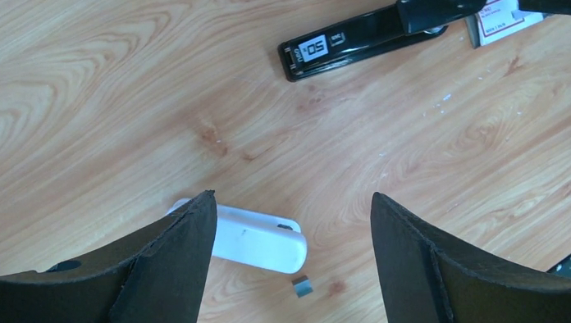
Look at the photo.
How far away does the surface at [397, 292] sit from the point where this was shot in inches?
4.3
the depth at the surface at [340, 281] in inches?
12.5
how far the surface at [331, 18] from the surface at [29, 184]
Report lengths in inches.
10.5
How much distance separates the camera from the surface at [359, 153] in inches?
12.1
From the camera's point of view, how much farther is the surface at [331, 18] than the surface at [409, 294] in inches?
7.6
